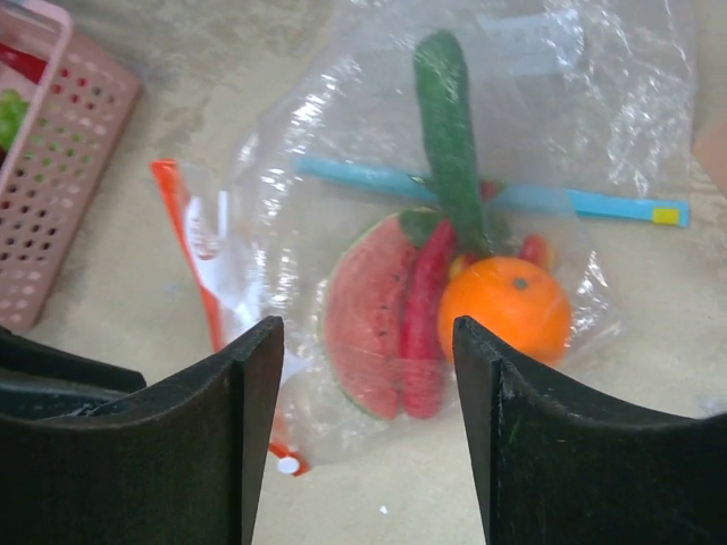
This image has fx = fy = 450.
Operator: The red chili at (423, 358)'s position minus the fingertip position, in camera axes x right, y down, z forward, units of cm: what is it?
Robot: [3.5, 3.6, 14.2]
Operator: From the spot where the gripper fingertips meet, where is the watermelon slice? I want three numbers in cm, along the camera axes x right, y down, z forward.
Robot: [0.0, -1.6, 16.4]
